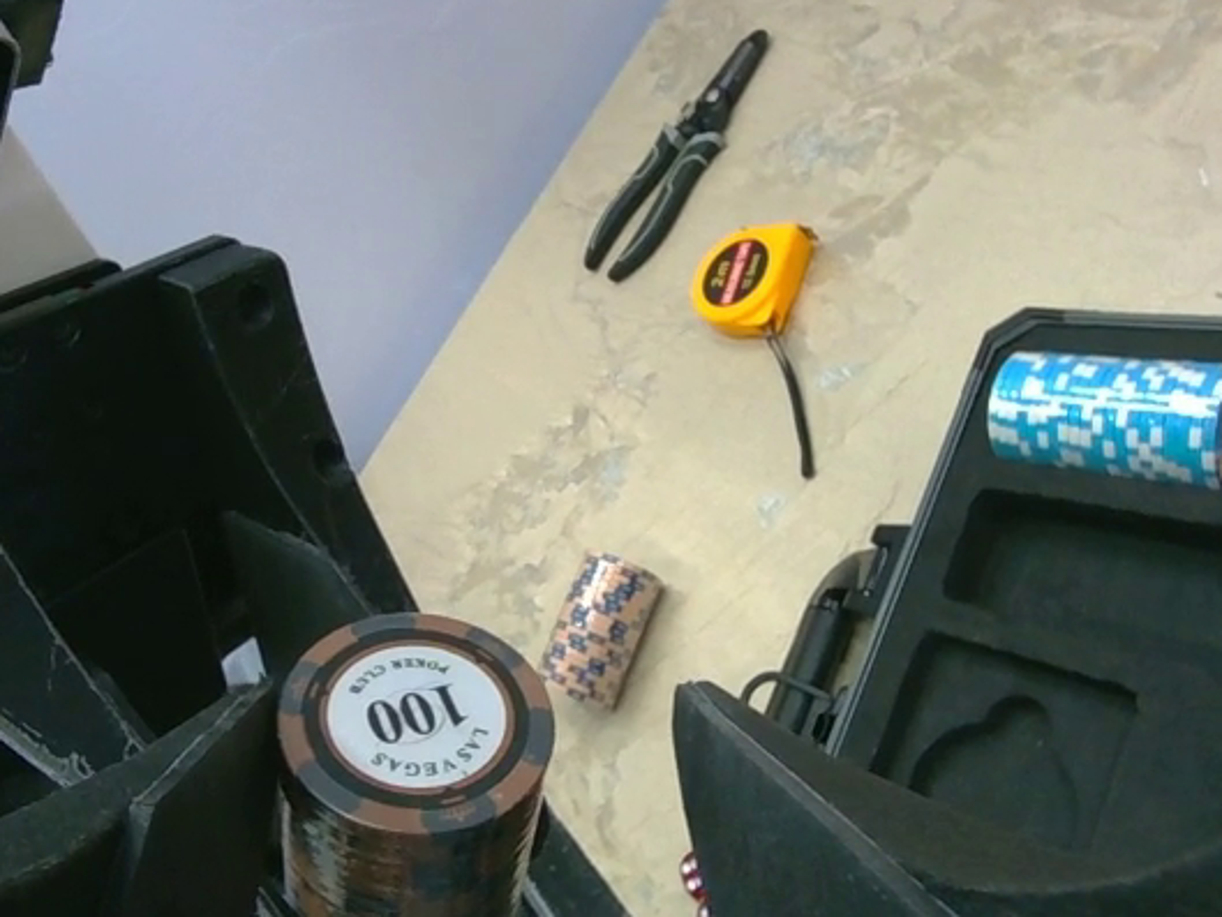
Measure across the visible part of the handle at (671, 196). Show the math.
True span ~ 10.4 cm
Edge pixels: (619, 281), (712, 132)
Span in the image = sqrt((712 - 619)**2 + (281 - 132)**2) = 176 px
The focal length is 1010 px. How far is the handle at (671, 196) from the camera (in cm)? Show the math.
Distance = focal length * true span / span in the image = 1010 * 10.4 / 176 = 59.7 cm
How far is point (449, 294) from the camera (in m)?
0.755
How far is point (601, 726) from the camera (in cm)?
48.5
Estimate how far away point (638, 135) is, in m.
0.674
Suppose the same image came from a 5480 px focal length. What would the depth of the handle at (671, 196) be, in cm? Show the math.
Distance = focal length * true span / span in the image = 5480 * 10.4 / 176 = 323.8 cm
